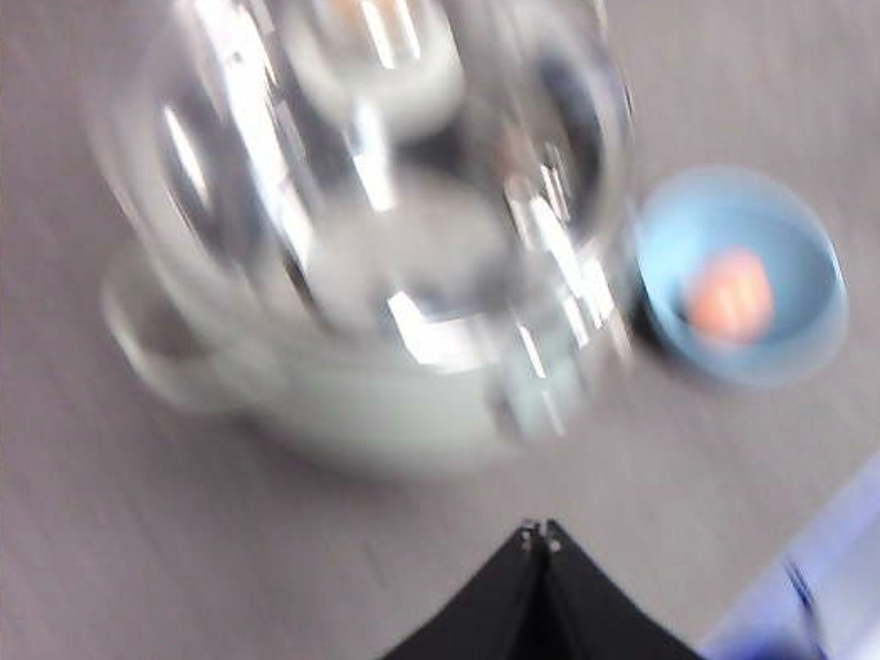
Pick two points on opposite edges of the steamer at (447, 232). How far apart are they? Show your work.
Real span ~ 21.6 cm
Endpoints: (135, 232), (630, 232)
Apparent span = 630 - 135 = 495 px
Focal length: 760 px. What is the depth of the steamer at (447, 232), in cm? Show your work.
Distance = focal length * real span / apparent span = 760 * 21.6 / 495 = 33.2 cm
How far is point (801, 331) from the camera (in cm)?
43.7
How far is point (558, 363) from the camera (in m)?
0.371
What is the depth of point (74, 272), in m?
0.465
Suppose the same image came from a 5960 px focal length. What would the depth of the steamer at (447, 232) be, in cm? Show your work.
Distance = focal length * real span / apparent span = 5960 * 21.6 / 495 = 260.1 cm
